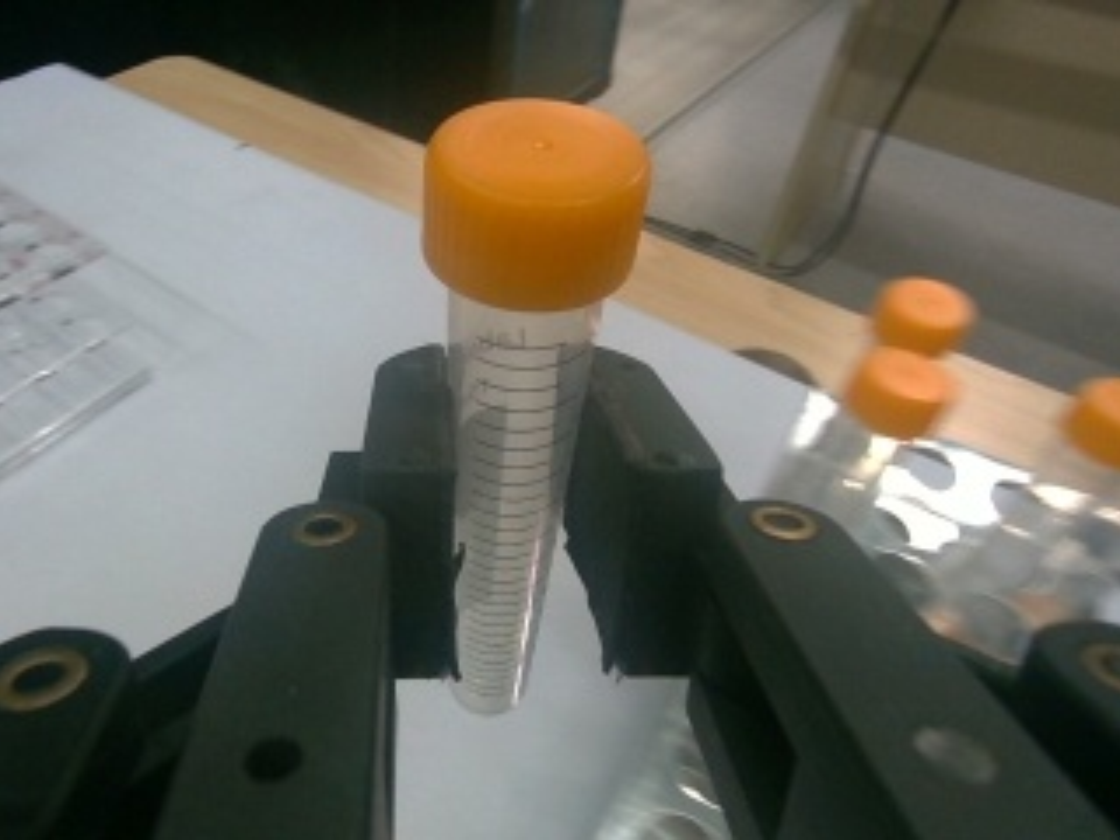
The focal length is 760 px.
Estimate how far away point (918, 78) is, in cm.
120.1
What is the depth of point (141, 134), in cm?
49.8
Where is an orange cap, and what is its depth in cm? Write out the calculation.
Position in the image: (533, 162)
Edge pixels: (425, 204), (642, 204)
Size in the image = 642 - 425 = 217 px
True size ≈ 1.9 cm
Depth = focal length × true size / size in the image = 760 × 1.9 / 217 = 6.7 cm
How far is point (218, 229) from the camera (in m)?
0.426
